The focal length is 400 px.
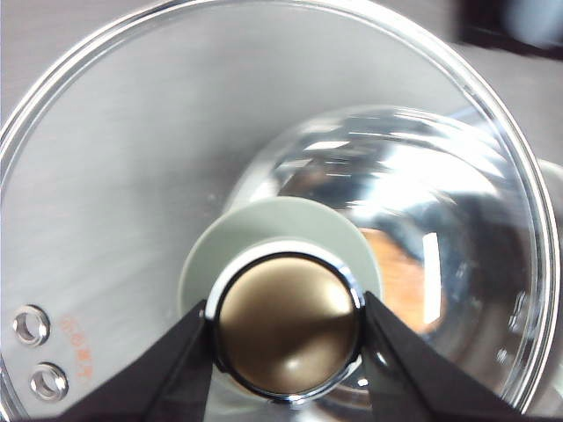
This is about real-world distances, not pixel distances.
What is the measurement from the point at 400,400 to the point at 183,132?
1.263 feet

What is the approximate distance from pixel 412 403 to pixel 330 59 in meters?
0.418

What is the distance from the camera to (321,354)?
10.9cm

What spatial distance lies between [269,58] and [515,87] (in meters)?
0.275

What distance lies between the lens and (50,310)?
0.386 m

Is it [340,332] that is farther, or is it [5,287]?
[5,287]

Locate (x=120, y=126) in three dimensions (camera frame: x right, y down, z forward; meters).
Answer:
(-0.180, -0.088, 0.419)

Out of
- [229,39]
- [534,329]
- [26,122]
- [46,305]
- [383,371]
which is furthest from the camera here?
[229,39]

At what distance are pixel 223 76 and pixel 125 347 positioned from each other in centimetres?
29.3

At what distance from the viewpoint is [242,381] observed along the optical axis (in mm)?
107

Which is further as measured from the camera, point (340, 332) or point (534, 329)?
point (534, 329)

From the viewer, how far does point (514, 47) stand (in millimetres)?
445

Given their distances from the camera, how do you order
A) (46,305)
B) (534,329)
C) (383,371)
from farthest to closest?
(46,305) → (534,329) → (383,371)

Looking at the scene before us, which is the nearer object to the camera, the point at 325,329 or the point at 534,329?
the point at 325,329

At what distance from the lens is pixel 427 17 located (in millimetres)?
456

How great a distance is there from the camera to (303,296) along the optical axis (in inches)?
4.30

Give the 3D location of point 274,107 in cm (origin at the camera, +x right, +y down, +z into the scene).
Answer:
(-2.0, -11.0, 42.8)

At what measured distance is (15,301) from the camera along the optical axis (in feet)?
1.269

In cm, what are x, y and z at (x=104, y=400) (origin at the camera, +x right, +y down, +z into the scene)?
(-3.4, 3.4, 7.2)

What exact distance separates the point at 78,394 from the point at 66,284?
10.3 cm

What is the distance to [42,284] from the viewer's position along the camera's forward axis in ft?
1.280

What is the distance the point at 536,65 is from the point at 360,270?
44.2 centimetres

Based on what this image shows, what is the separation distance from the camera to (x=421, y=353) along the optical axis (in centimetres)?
8.8
